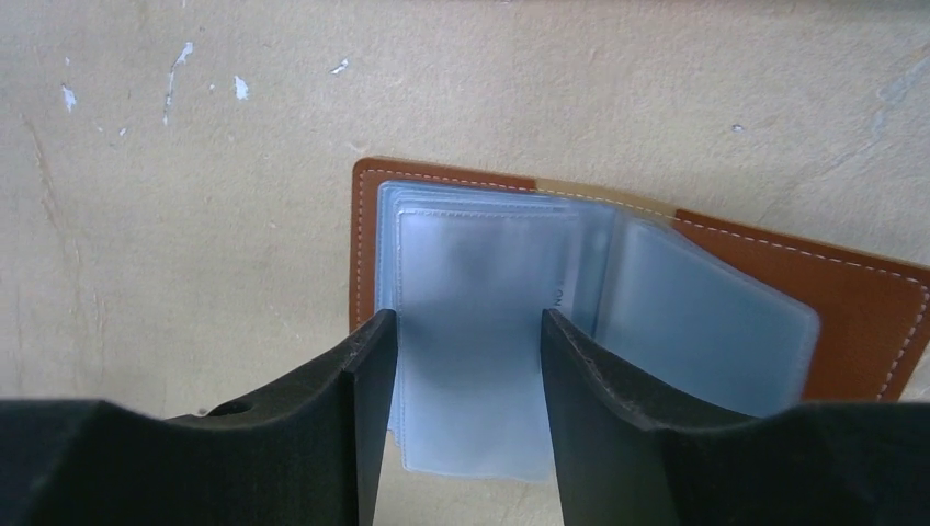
Compute the lateral displacement of the leather at (866, 293) from the center of the fingertips. Roughly is fine. Answer: 5 inches to the right
Distance of the leather at (866, 293) from the lens? Roughly is fine. Answer: 5 inches
